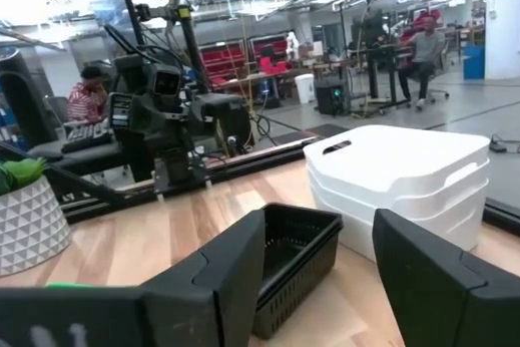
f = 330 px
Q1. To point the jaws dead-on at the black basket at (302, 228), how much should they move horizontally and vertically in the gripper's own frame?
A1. right: 6 mm, down: 166 mm

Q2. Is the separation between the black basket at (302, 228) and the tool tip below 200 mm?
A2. no

